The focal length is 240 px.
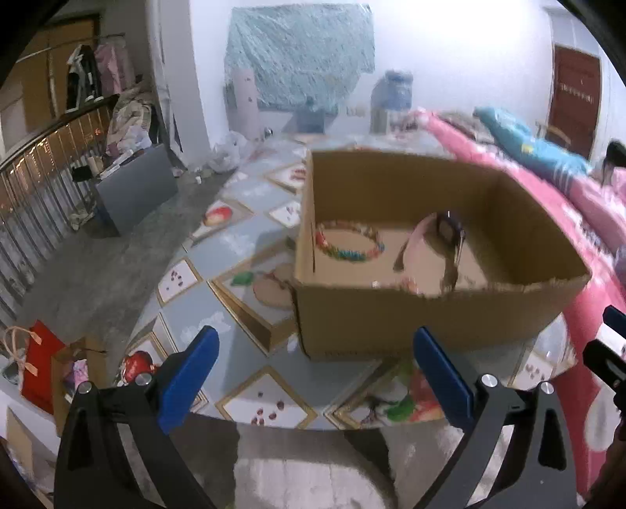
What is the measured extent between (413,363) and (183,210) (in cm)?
146.0

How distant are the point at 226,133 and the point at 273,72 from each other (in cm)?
70.4

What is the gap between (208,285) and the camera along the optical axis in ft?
0.903

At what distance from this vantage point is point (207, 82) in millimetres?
1352

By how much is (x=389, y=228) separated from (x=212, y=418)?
1.076 feet

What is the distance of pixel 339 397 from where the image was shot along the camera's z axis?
18.4 cm

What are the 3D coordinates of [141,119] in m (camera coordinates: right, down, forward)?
(-1.322, -1.109, 1.235)

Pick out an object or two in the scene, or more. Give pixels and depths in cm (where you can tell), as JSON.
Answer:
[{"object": "railing", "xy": [39, 188]}, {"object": "red bag", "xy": [41, 360]}, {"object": "table", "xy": [250, 352], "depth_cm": 21.5}, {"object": "open cardboard box", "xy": [430, 313], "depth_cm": 14.5}, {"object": "pink-strapped watch", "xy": [434, 239], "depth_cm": 32.0}, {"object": "grey case", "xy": [135, 196], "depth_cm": 115.1}]

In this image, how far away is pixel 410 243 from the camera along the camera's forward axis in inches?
11.87

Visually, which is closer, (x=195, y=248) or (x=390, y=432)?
(x=390, y=432)

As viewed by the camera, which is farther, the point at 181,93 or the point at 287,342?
the point at 181,93

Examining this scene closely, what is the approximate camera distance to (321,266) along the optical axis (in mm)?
293

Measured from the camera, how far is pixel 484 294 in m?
0.129

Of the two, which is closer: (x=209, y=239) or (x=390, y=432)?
(x=390, y=432)

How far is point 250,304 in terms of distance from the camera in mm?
256

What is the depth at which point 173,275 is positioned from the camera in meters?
0.288

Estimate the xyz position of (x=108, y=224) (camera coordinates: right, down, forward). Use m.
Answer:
(-1.406, -0.268, 1.194)

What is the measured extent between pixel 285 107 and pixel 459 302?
2272 millimetres
